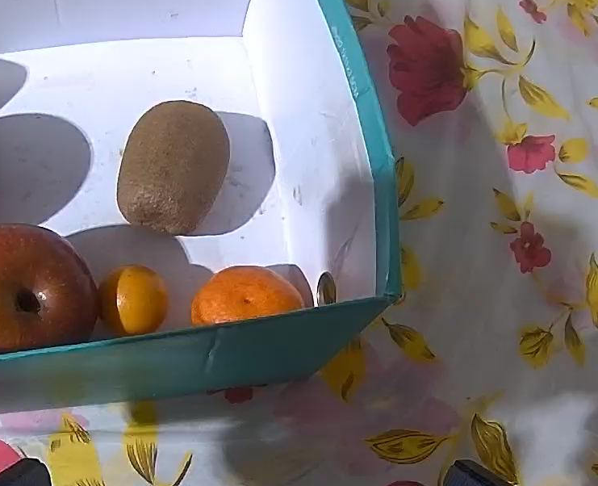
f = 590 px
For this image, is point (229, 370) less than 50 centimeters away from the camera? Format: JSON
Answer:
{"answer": true}
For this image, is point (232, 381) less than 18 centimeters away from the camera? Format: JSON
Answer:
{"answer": false}
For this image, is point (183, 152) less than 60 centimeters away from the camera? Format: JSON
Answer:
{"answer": true}
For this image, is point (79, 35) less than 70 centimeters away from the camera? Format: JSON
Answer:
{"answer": true}
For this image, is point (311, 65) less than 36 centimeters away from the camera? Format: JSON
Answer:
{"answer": true}
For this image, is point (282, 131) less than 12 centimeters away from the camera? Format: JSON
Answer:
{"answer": false}
